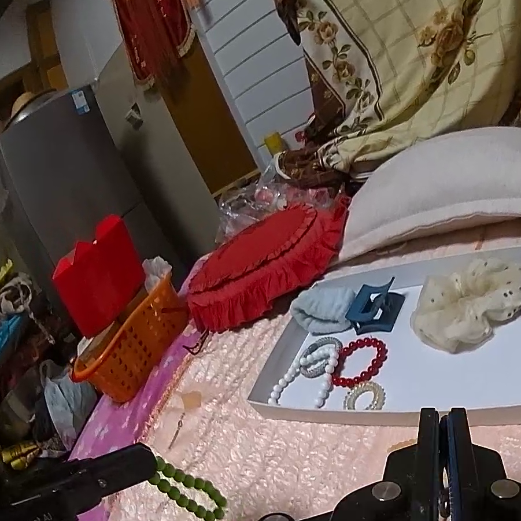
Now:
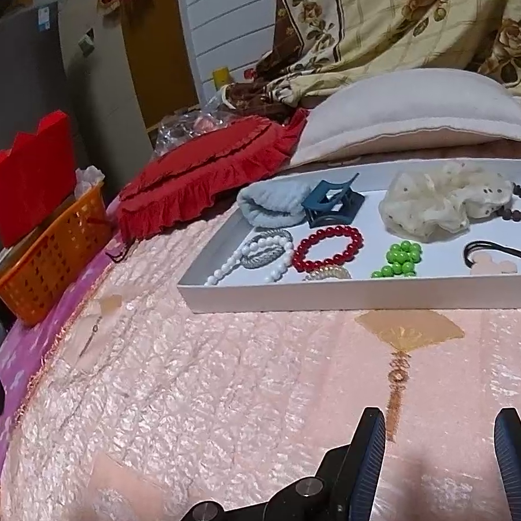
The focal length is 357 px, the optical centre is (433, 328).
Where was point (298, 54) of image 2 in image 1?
[342, 115]
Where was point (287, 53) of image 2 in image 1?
[331, 116]
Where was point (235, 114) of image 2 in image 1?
[290, 186]
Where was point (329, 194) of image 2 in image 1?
[372, 297]
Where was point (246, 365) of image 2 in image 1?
[303, 484]
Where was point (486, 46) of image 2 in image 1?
out of view
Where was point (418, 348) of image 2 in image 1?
hidden
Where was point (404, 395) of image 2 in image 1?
out of view
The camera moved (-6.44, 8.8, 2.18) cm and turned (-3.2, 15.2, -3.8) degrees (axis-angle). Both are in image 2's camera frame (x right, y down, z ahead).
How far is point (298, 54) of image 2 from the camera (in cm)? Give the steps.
In image 1: (342, 115)
Lens distortion: too large to triangulate
Estimated depth: about 78.2 cm
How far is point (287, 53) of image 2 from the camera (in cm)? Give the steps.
In image 1: (331, 116)
Lens distortion: too large to triangulate
Estimated depth: about 75.6 cm
